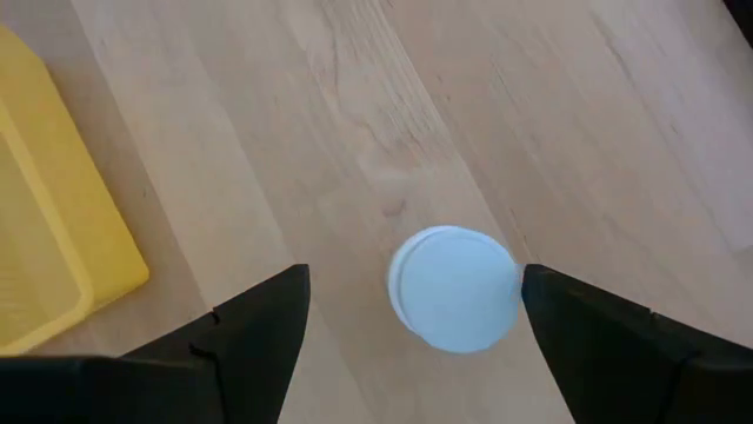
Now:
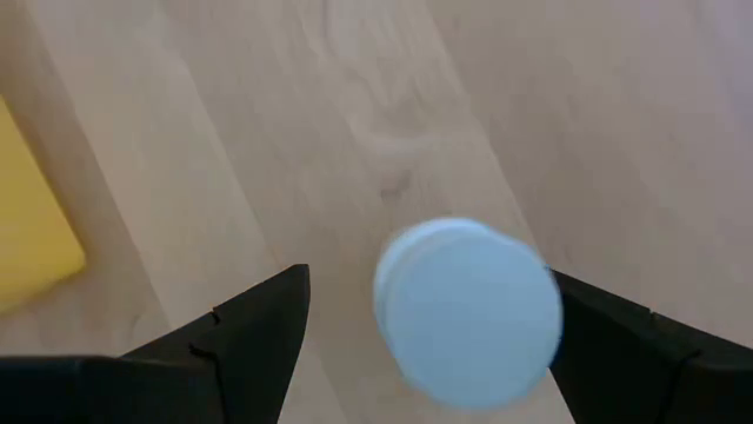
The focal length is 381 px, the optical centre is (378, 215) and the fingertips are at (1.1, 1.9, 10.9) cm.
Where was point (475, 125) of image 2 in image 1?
[458, 158]
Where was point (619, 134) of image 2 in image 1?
[577, 162]
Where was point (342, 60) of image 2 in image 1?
[350, 111]
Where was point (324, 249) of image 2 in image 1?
[340, 259]
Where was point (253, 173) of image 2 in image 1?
[281, 201]
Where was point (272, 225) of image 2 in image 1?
[298, 242]
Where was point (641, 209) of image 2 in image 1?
[599, 220]
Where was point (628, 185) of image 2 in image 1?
[587, 202]
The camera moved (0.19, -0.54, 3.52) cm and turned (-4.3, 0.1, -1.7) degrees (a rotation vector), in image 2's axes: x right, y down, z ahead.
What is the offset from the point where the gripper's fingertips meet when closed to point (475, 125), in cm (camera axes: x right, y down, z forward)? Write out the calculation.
Match in image 1: (458, 158)
Lens distortion: small, but there's too little parallax to triangulate reliably
Depth by eye ≈ 14.2 cm
Right of the camera = (x − centre x) × depth ÷ focal length = (475 − 378) × 14.2 ÷ 381 = 3.6 cm
Down from the camera = (y − centre y) × depth ÷ focal length = (125 − 215) × 14.2 ÷ 381 = -3.4 cm
Offset = (right, down, depth) − fingertips = (3.6, -3.4, 14.2) − (1.1, 1.9, 10.9) = (2.5, -5.3, 3.3) cm
Between the fingers? no
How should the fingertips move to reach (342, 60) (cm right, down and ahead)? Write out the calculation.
Match in image 1: (350, 111)
Lens distortion: small
With the camera's turn undone = (350, 111) rotated by (4.3, -0.1, 1.7) degrees = (352, 79)
Parallax in y = 79 − 60 = 19 px
Pixels from centre = 79 − 215 = -136 px
Depth = (focal length × move down − pixels from centre × move ahead) ÷ parallax = (381 × (-0.54) − (-136) × 3.52) ÷ 19 = (-205.74 − (-478.72)) ÷ 19 = 272.98 ÷ 19 = 14.4 cm
Right of the camera = (x − centre x) × depth ÷ focal length = (342 − 378) × 14.4 ÷ 381 = -1.4 cm
Down from the camera = (y − centre y) × depth ÷ focal length = (60 − 215) × 14.4 ÷ 381 = -5.9 cm
Offset = (right, down, depth) − fingertips = (-1.4, -5.9, 14.4) − (1.1, 1.9, 10.9) = (-2.5, -7.8, 3.5) cm
Between the fingers? no
